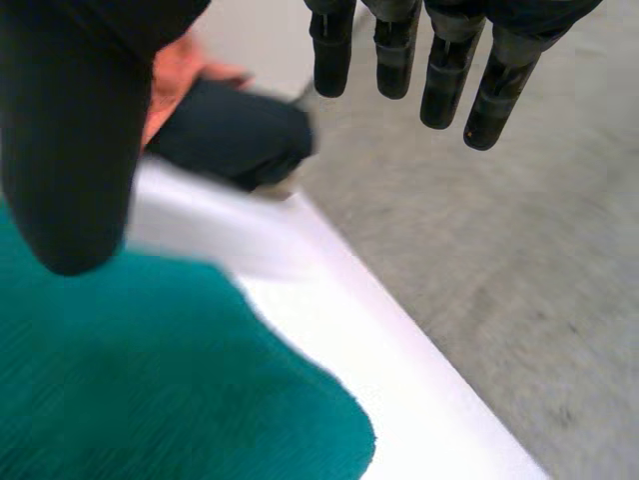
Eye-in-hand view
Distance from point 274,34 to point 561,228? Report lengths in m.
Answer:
0.635m
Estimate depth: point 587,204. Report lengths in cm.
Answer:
56.4cm
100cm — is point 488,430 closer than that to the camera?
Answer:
yes
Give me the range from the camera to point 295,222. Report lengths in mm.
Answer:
655mm
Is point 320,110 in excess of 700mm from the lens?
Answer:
yes
